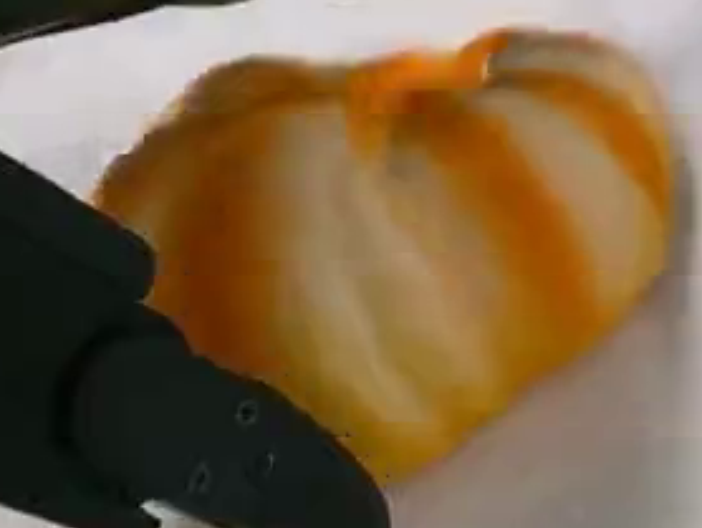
* **camera-nearest of pixel (347,175) and pixel (243,31):** pixel (347,175)
* **which farther pixel (614,183) vs pixel (56,79):** pixel (56,79)
* **depth to the bread at pixel (395,233):** 14 cm
